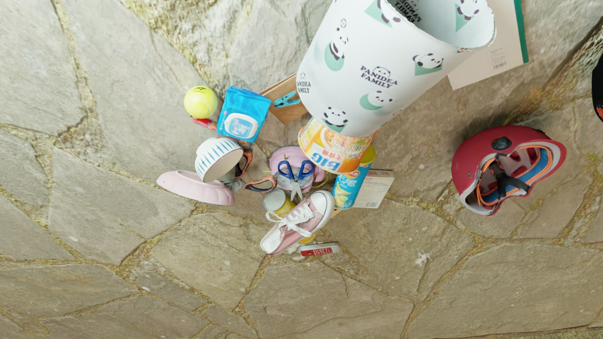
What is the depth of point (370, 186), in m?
1.166
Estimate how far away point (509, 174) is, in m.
0.926
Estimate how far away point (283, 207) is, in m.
1.208
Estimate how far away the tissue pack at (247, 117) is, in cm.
89.4
